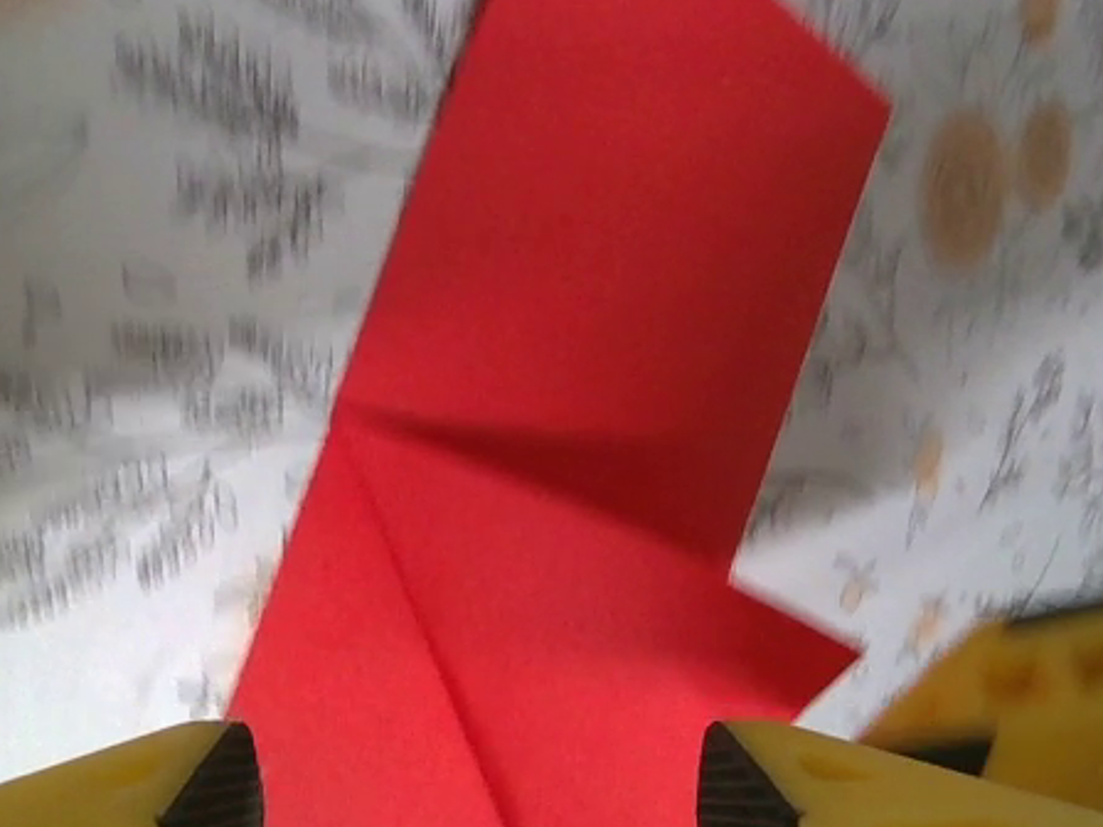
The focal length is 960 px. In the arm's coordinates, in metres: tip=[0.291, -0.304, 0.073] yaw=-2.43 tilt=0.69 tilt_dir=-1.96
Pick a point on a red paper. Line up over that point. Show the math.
Red paper: pixel (508, 633)
Spot straight below the gripper: (246, 604)
Offset right in the image ≈ 0.046 m
Offset up in the image ≈ -0.016 m
Image right, in the arm's axes = (cos(yaw), sin(yaw)) = (cos(-2.43), sin(-2.43)) = (-0.757, -0.653)
Image up, in the arm's axes = (-sin(yaw), cos(yaw)) = (0.653, -0.757)
Move = offset right · image right + offset up · image up = 0.046 · (-0.757, -0.653) + (-0.016) · (0.653, -0.757) = (-0.045, -0.018) m
Target = tip + move = (0.291, -0.304) + (-0.045, -0.018) = (0.246, -0.322) m
Length of the move = √((-0.045)² + (-0.018)²) = 0.048 m
Lined up before the move (within 0.02 m)? 0.048 ≥ 0.02, so no
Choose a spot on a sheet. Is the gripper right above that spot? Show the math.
Sheet: pixel (43, 227)
Spot straight below the gripper: (246, 604)
Offset right in the image ≈ -0.024 m
Offset up in the image ≈ 0.054 m
Image right, in the arm's axes = (cos(yaw), sin(yaw)) = (cos(-2.43), sin(-2.43)) = (-0.757, -0.653)
Image up, in the arm's axes = (-sin(yaw), cos(yaw)) = (0.653, -0.757)
Move = offset right · image right + offset up · image up = -0.024 · (-0.757, -0.653) + 0.054 · (0.653, -0.757) = (0.053, -0.025) m
Target = tip + move = (0.291, -0.304) + (0.053, -0.025) = (0.344, -0.329) m
Length of the move = √(0.053² + (-0.025)²) = 0.059 m
Lined up (within 0.02 m)? 0.059 ≥ 0.02, so no
